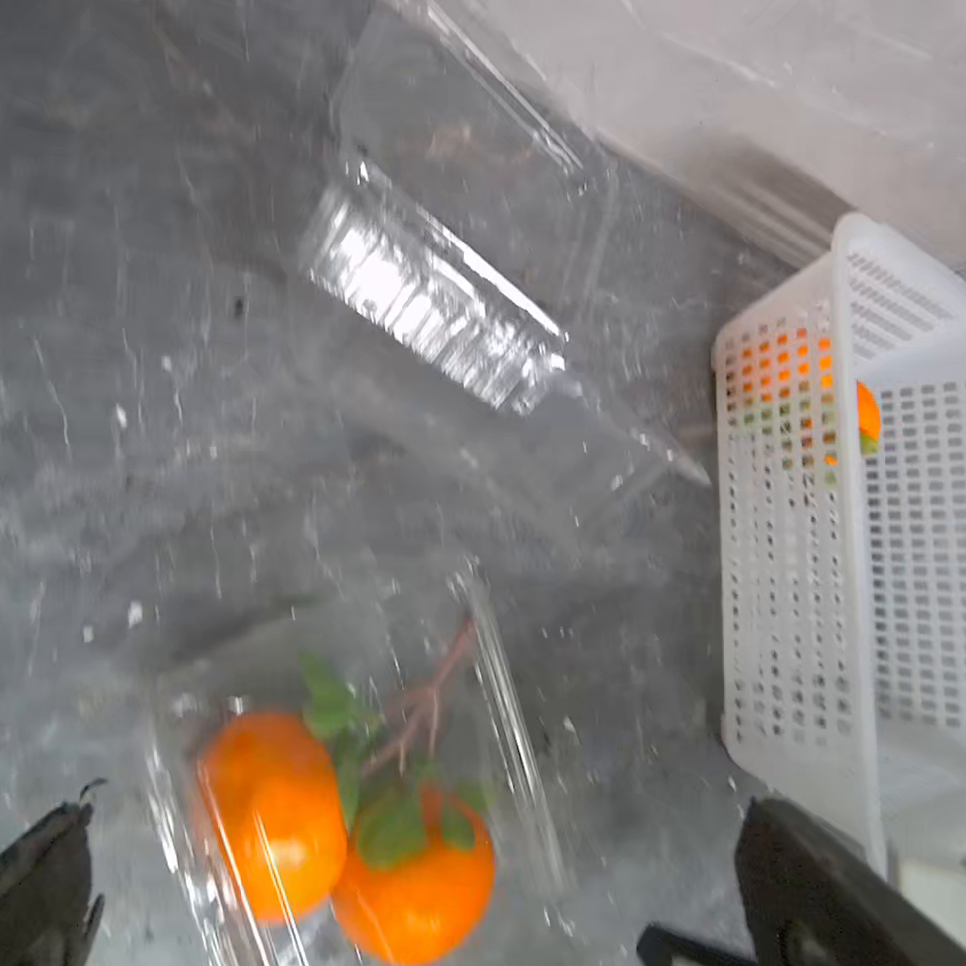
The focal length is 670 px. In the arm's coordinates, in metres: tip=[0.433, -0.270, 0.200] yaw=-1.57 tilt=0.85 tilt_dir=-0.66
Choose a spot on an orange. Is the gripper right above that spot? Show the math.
Orange: at (268, 778)
Spot straight below the gripper: (133, 694)
Error right in the image ~ 0.031 m
Error up in the image ~ -0.021 m
Image right, in the arm's axes = (cos(yaw), sin(yaw)) = (cos(-1.57), sin(-1.57)) = (0.001, -1.000)
Image up, in the arm's axes = (-sin(yaw), cos(yaw)) = (1.000, 0.001)
Move = error right * image right + error up * image up = 0.031 * (0.001, -1.000) + (-0.021) * (1.000, 0.001) = (-0.021, -0.031) m
Target = tip + move = (0.433, -0.270) + (-0.021, -0.031) = (0.412, -0.301) m
Distance to move = sqrt((-0.021)**2 + (-0.031)**2) = 0.037 m
Lined up (within 0.02 m)? 0.037 >= 0.02, so no
